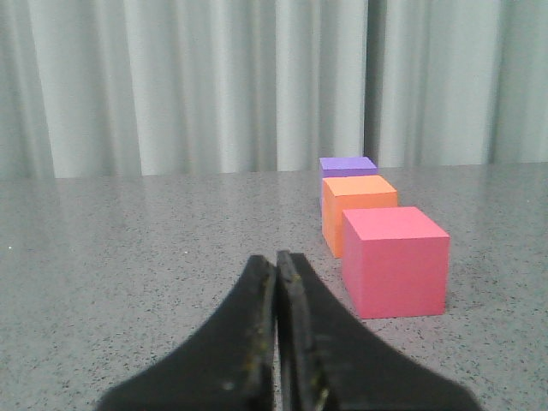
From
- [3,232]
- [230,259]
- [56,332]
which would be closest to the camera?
[56,332]

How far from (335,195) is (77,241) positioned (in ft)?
0.913

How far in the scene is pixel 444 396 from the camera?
0.187ft

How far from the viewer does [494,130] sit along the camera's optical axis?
2.438 ft

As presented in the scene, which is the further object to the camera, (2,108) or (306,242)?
(2,108)

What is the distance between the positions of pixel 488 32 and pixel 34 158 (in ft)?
2.575

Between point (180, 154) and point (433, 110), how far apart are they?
1.473ft

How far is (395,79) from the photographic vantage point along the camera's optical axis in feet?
2.247

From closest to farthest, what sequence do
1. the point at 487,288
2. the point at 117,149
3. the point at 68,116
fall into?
1. the point at 487,288
2. the point at 68,116
3. the point at 117,149

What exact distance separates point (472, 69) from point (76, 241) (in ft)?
2.082

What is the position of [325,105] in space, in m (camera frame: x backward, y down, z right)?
(-0.719, -0.138, 0.087)

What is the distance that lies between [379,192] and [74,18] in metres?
0.576

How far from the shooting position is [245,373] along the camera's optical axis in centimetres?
6.3

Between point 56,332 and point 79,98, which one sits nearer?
point 56,332

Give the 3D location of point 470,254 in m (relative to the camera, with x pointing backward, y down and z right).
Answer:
(-0.391, 0.063, 0.181)

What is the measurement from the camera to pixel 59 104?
69.0cm

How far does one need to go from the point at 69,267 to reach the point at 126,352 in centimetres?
15.6

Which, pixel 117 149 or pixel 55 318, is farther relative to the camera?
pixel 117 149

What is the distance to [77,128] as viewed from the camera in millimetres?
714

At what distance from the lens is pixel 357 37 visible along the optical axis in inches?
26.22

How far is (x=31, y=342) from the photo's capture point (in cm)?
28.4

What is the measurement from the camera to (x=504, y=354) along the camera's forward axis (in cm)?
25.8

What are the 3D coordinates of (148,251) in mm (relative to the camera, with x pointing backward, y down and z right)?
(-419, 65, -125)
